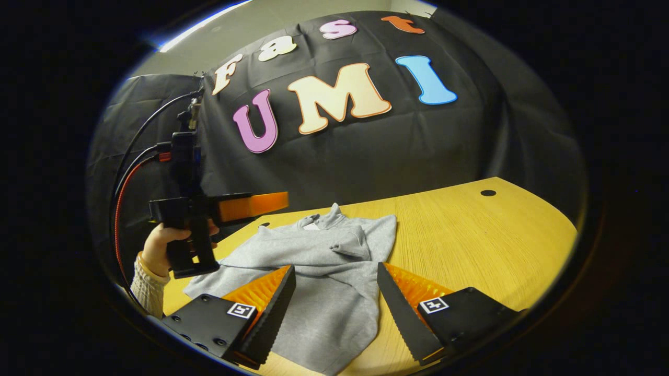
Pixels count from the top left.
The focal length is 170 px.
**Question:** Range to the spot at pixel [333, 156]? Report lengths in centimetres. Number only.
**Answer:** 64.0

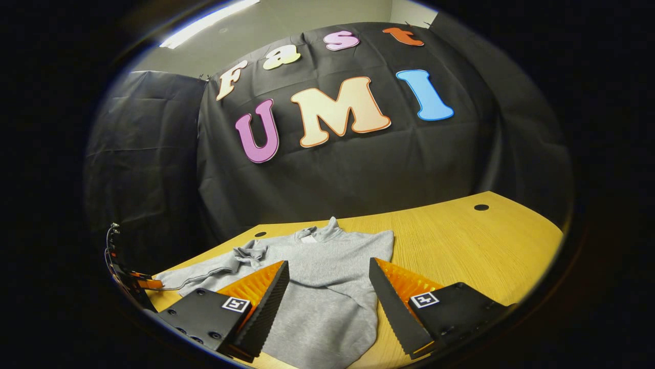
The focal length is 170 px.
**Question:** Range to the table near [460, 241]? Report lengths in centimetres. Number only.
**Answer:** 26.0

